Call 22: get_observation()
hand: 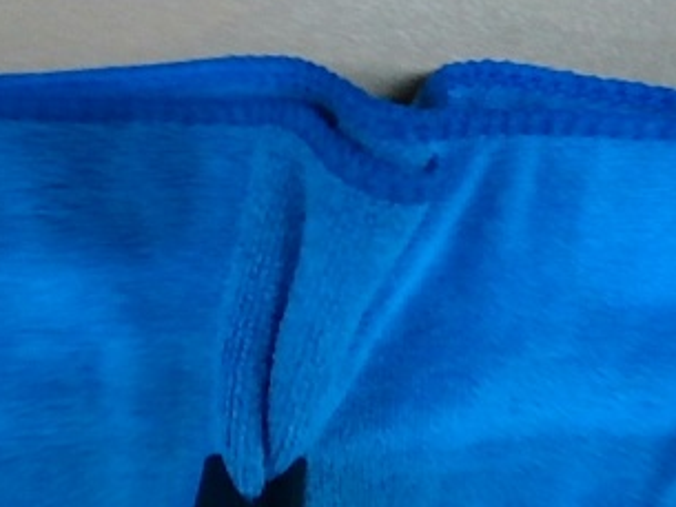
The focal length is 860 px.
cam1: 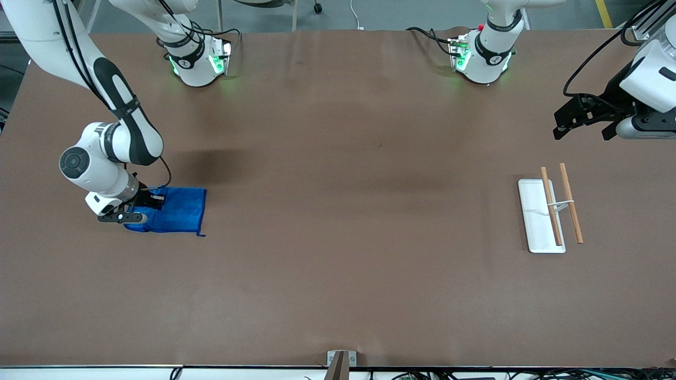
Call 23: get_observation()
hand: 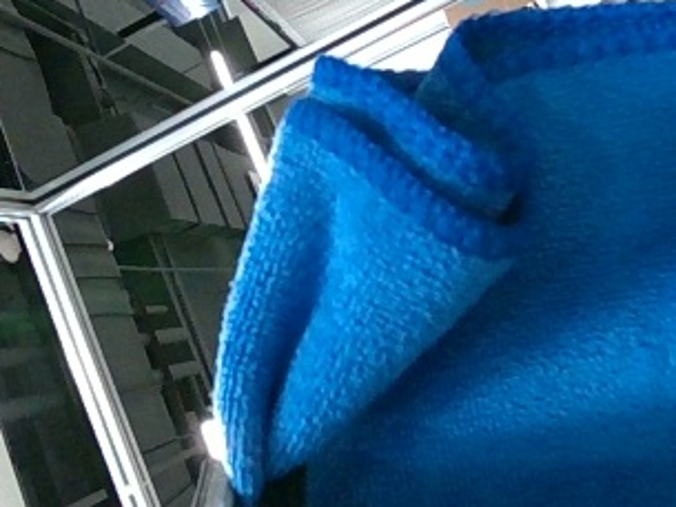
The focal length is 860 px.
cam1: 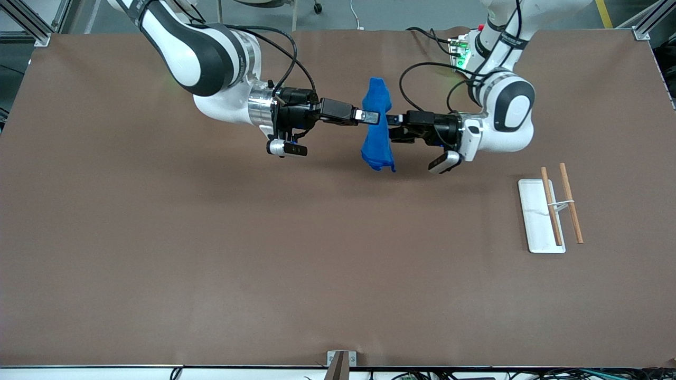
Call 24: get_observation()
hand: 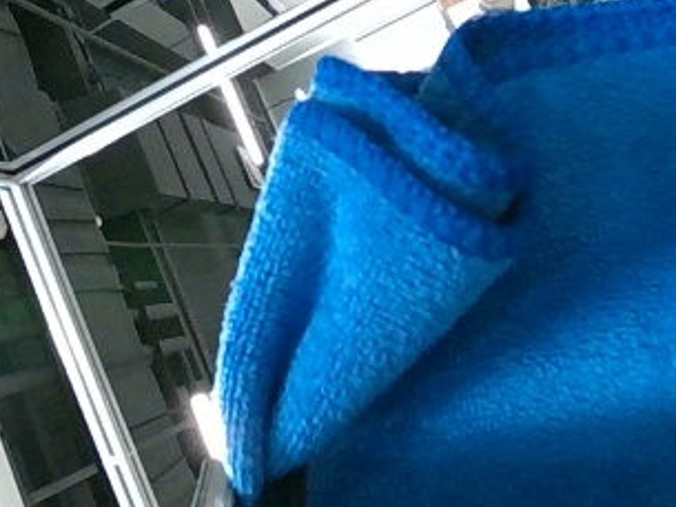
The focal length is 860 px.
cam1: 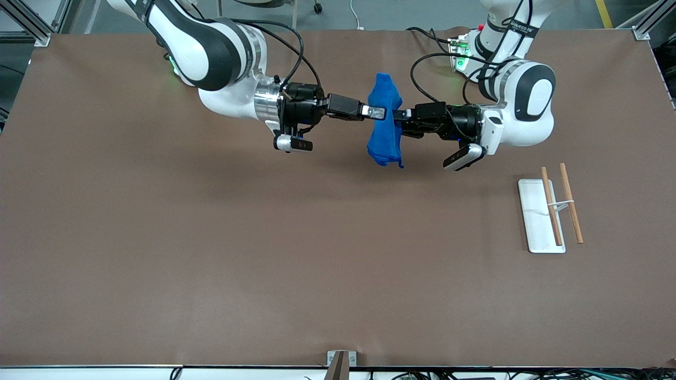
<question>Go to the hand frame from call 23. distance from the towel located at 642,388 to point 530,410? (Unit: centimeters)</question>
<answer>1.9</answer>
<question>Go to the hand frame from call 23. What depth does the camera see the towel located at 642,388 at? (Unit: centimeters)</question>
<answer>15.1</answer>
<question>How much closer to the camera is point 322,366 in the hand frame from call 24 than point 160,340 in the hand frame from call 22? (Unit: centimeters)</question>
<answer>2.6</answer>
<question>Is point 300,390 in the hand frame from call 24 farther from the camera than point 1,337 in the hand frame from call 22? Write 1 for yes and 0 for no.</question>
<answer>0</answer>
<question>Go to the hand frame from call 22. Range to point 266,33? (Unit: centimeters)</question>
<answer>15.9</answer>
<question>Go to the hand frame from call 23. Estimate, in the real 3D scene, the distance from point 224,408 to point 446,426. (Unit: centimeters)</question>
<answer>4.0</answer>
